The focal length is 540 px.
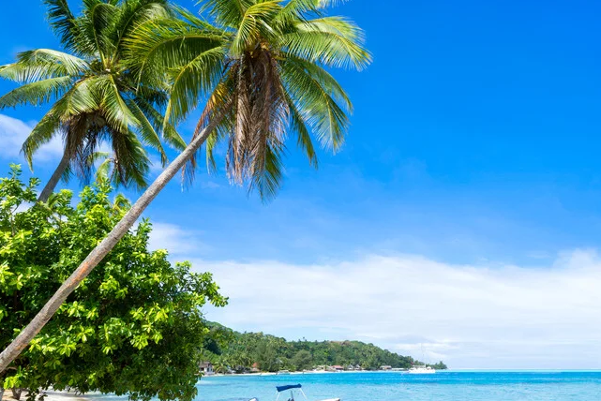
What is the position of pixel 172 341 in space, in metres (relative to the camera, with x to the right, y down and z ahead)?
(-2.54, 2.80, 11.01)

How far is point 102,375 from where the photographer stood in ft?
32.9

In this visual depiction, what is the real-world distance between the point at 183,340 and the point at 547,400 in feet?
133

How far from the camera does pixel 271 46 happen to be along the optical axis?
10.6 m

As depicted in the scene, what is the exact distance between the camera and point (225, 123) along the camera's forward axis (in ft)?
37.9

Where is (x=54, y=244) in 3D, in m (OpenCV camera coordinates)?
(-4.65, 0.82, 10.66)

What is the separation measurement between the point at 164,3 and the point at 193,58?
4.44 metres

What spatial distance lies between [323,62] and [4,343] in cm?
770

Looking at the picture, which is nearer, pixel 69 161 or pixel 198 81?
pixel 198 81

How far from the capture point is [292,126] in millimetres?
11973

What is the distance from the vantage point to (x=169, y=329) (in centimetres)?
1102

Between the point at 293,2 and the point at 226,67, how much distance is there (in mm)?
1981

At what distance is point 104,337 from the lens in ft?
30.7

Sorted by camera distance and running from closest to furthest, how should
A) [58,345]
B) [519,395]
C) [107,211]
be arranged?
[58,345], [107,211], [519,395]

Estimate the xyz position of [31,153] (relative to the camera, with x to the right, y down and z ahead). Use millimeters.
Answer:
(-7110, -1269, 14915)

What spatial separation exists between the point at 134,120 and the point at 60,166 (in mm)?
2616

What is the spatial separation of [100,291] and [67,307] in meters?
0.58

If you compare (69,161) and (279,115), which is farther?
(69,161)

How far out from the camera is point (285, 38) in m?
10.4

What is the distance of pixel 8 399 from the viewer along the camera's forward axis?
105ft

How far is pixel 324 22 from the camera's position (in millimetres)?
10310

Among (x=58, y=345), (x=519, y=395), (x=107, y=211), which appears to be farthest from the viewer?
(x=519, y=395)

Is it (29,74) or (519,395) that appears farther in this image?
(519,395)
